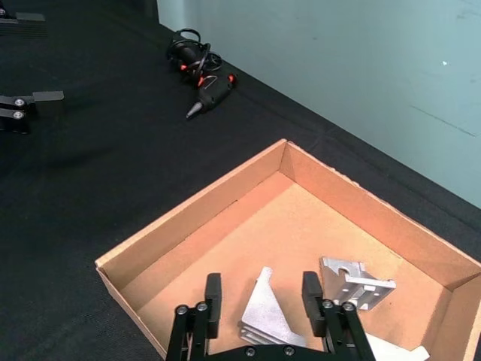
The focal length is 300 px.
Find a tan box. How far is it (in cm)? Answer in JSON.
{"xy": [282, 210], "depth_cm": 28.1}
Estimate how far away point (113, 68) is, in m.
0.423
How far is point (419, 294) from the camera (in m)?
0.240
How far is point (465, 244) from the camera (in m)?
0.285
